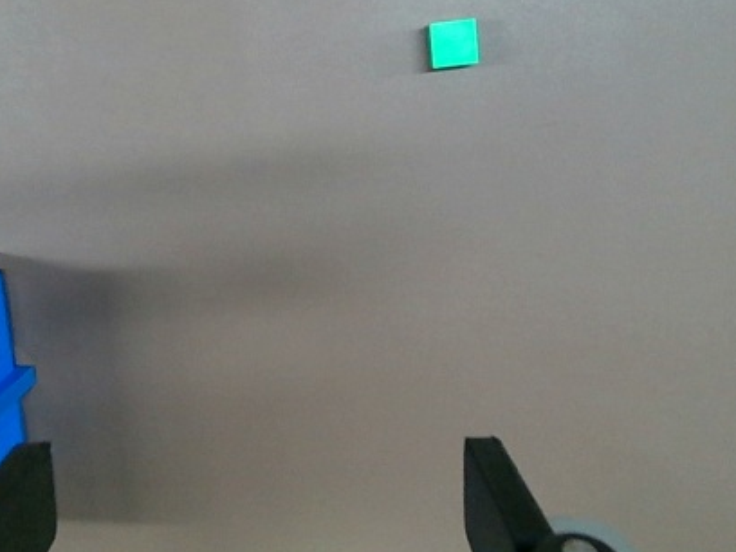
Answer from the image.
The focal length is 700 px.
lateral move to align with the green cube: Right by 13cm.
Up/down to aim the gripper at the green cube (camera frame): Up.
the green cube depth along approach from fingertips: 40cm.
